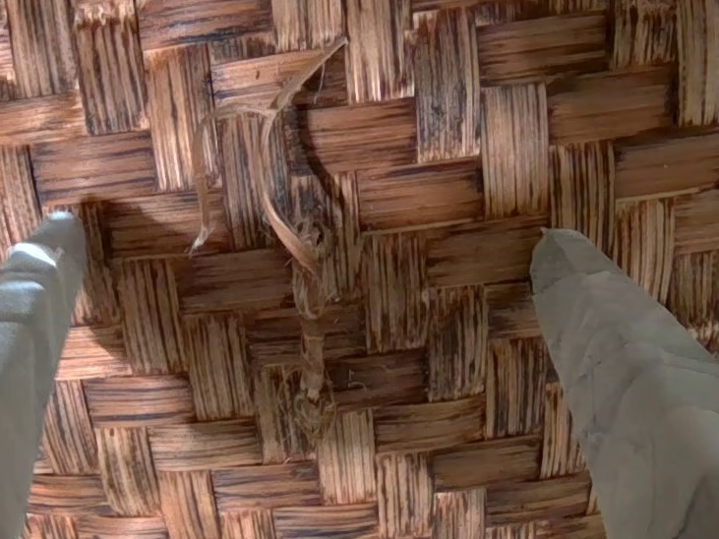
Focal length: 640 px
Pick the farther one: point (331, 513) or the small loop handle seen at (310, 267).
Point (331, 513).
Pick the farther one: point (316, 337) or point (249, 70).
Point (316, 337).
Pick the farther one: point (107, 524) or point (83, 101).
Point (107, 524).
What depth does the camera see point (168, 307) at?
14.8 centimeters.
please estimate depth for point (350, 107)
13.9 centimeters.
